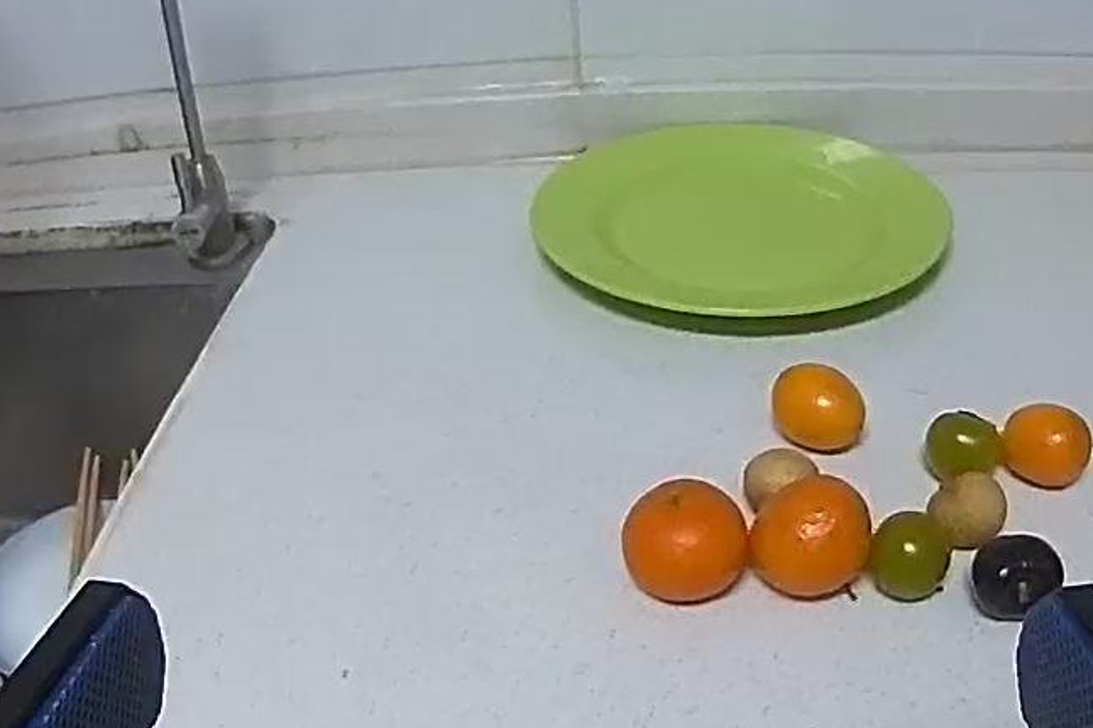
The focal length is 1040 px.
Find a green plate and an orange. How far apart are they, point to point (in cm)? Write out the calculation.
Green plate: at (691, 220), depth ≈ 55.1 cm
Orange: at (682, 534), depth ≈ 31.7 cm
Gap across the image ≈ 11.6 cm
Depth gap = 55.1 - 31.7 = 23.4 cm
Distance = √(gap across the image² + depth gap²) = √(11.6² + 23.4²) = 26.1 cm
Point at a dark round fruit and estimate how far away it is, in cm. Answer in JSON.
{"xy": [1010, 571], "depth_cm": 30.0}
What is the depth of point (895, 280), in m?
0.46
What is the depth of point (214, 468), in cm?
39.8
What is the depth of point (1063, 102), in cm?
61.6
